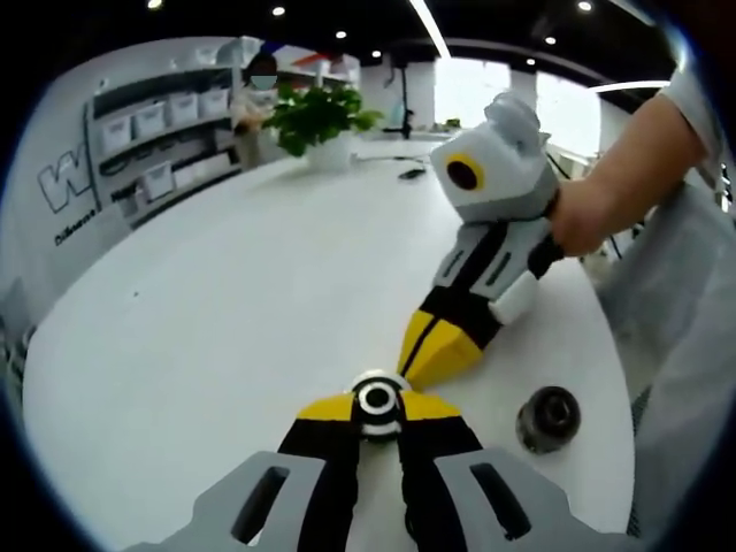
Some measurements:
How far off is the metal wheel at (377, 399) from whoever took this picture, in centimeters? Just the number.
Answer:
12.4
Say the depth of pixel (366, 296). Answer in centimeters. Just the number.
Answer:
21.9
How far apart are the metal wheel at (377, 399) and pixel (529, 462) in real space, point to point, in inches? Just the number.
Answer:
4.0
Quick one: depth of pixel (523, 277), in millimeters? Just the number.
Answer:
113
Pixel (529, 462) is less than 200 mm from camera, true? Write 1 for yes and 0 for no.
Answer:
1
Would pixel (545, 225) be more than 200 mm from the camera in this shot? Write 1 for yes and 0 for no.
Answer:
0
